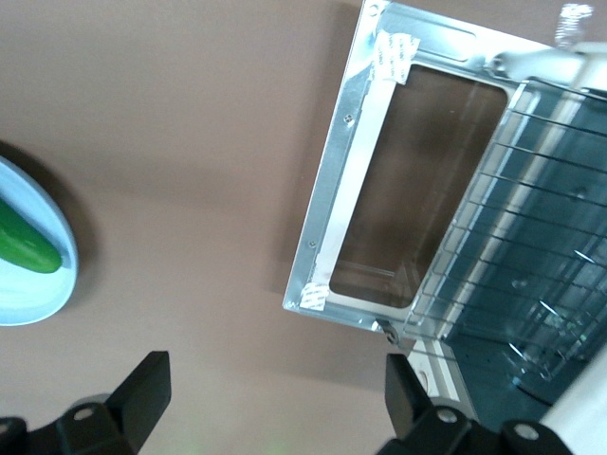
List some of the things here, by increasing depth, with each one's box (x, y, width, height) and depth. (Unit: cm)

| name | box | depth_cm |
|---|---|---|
| silver toaster oven | [284, 0, 323, 427] | 32.7 |
| metal wire rack | [405, 80, 202, 301] | 33.9 |
| green cucumber | [0, 199, 62, 75] | 35.9 |
| light blue plate | [0, 156, 78, 170] | 41.8 |

